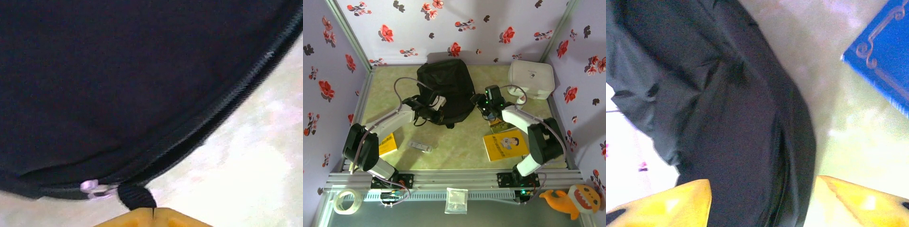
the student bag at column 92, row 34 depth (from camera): 175 millimetres
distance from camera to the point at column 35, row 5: 170 millimetres
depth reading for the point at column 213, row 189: 209 millimetres
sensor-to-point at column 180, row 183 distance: 204 millimetres
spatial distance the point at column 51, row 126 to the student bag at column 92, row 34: 55 millimetres
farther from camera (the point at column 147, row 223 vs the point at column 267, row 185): the point at column 267, row 185
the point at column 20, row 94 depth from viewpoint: 168 millimetres
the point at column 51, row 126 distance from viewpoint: 167 millimetres
